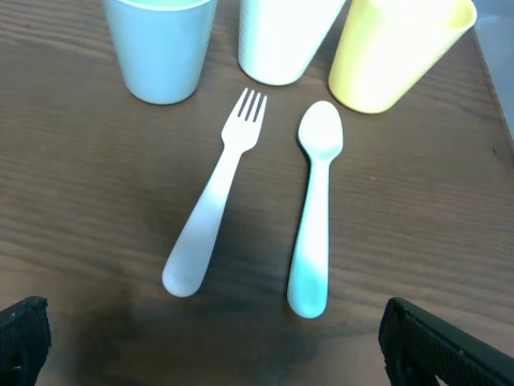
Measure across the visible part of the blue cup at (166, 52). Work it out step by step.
Real size ~ 5.9 cm
Endpoints: (116, 52), (206, 52)
Apparent size = 206 - 116 = 90 px
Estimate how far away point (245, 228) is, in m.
0.215
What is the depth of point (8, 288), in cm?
18.2
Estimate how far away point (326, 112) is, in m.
0.263
